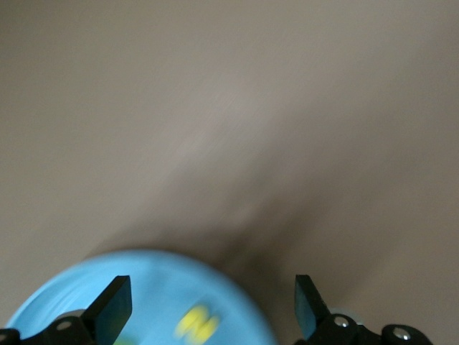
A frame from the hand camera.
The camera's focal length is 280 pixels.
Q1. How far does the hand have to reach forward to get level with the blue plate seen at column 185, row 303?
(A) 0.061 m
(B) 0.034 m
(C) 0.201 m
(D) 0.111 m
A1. B

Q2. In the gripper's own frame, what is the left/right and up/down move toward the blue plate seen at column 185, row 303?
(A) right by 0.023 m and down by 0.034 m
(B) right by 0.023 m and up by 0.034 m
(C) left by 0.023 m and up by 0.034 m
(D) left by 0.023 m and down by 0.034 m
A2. D

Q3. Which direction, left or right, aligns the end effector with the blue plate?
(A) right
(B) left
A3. B

